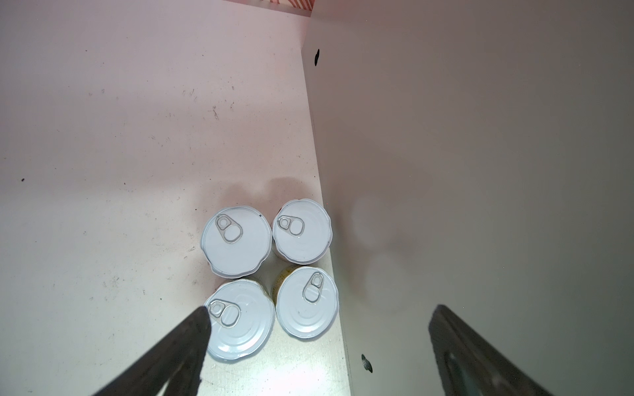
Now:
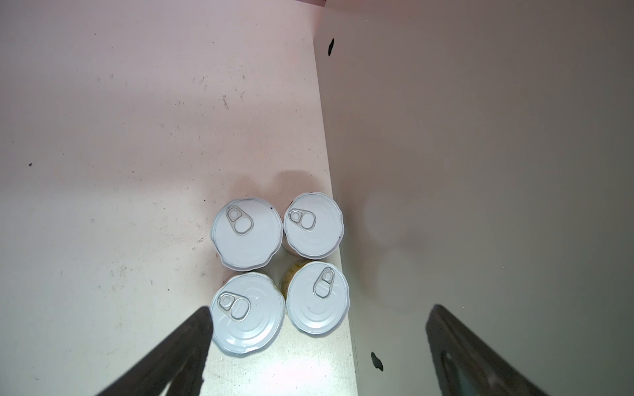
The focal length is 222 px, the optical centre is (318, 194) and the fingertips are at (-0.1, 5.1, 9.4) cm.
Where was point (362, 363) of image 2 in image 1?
[354, 365]
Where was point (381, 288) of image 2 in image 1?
[371, 291]
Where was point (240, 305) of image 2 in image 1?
[230, 312]
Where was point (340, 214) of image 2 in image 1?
[328, 219]
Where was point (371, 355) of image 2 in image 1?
[361, 357]
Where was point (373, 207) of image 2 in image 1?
[359, 212]
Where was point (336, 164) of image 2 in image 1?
[325, 170]
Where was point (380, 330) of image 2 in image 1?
[372, 332]
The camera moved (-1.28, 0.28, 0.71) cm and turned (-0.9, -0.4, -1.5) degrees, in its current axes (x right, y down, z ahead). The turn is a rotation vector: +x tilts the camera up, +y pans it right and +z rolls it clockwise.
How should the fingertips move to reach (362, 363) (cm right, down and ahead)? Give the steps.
In image 1: (354, 365)
Lens distortion: small
Corrected for the turn = (354, 365) rotated by (0.9, 0.4, 1.5) degrees = (351, 361)
Parallax in x = 351 − 362 = -11 px
Pixels from centre = 351 − 318 = 33 px
Depth = (focal length × move right − pixels from centre × move ahead) ÷ parallax = (222 × (-1.28) − 33 × 0.71) ÷ (-11) = (-284.16 − 23.43) ÷ (-11) = -307.59 ÷ (-11) = 28.0 cm
Right of the camera ≈ 5.4 cm
Down from the camera ≈ 19.9 cm
Offset = (right, down, depth) − fingertips = (5.4, 19.9, 28.0) − (-0.1, 5.1, 9.4) = (5.5, 14.8, 18.6) cm
Between the fingers? no
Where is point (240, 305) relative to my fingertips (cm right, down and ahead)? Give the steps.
In image 1: (230, 312)
Lens distortion: small
Corrected for the turn = (230, 312) rotated by (0.9, 0.4, 1.5) degrees = (230, 305)
Parallax in x = 230 − 240 = -10 px
Pixels from centre = 230 − 318 = -88 px
Depth = (focal length × move right − pixels from centre × move ahead) ÷ parallax = (222 × (-1.28) − (-88) × 0.71) ÷ (-10) = (-284.16 − (-62.48)) ÷ (-10) = -221.68 ÷ (-10) = 22.2 cm
Right of the camera ≈ -7.9 cm
Down from the camera ≈ 10.4 cm
Offset = (right, down, depth) − fingertips = (-7.9, 10.4, 22.2) − (-0.1, 5.1, 9.4) = (-7.8, 5.3, 12.8) cm
Between the fingers? no
